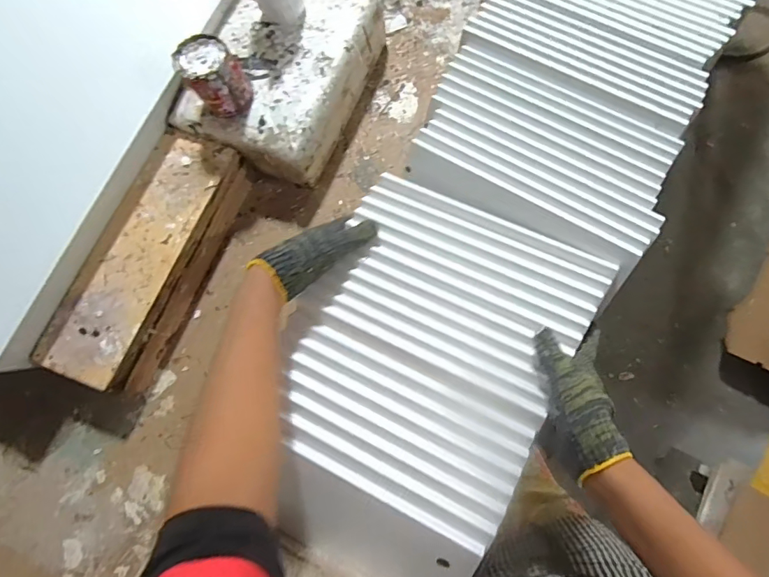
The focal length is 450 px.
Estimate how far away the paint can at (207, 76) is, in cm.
56.1
